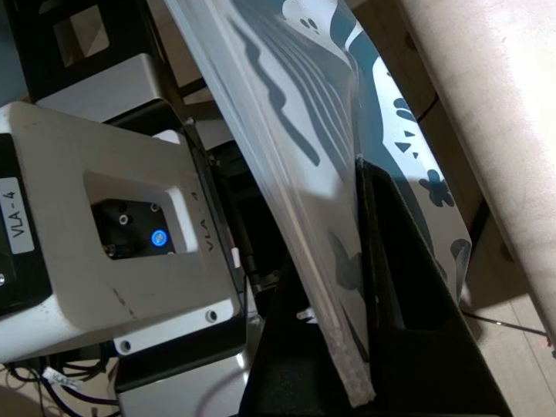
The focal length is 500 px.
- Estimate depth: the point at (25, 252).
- In this image, the depth of the point at (25, 252) is roughly 25.8 centimeters.
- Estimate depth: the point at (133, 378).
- In this image, the depth of the point at (133, 378) is roughly 49.9 centimeters.
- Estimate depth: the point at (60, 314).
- In this image, the depth of the point at (60, 314) is roughly 26.0 centimeters.
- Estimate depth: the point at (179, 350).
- In this image, the depth of the point at (179, 350) is roughly 49.0 centimeters.
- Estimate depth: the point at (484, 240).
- In this image, the depth of the point at (484, 240) is roughly 91.9 centimeters.
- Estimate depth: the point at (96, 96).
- In this image, the depth of the point at (96, 96) is roughly 51.3 centimeters.
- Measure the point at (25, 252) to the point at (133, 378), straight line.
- The straight-line distance between the point at (25, 252) and the point at (133, 378) is 28.1 centimeters.
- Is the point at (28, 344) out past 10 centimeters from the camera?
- Yes.
